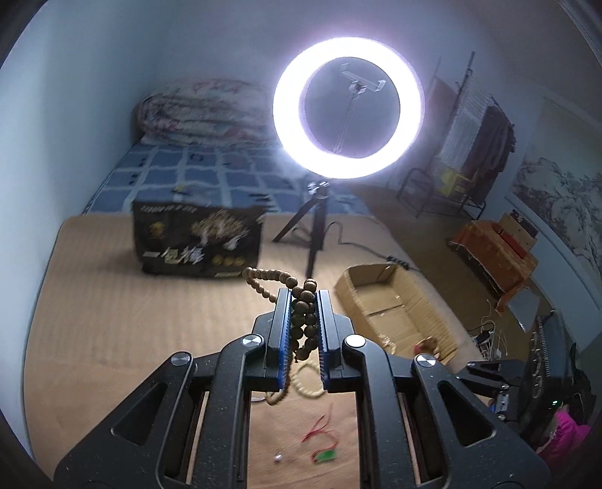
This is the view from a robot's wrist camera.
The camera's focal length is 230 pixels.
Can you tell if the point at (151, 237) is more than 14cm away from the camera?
Yes

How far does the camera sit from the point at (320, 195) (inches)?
17.5

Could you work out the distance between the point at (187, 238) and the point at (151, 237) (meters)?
0.067

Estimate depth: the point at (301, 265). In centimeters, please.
51.9

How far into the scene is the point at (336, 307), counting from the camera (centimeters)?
44.3

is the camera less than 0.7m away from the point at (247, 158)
No

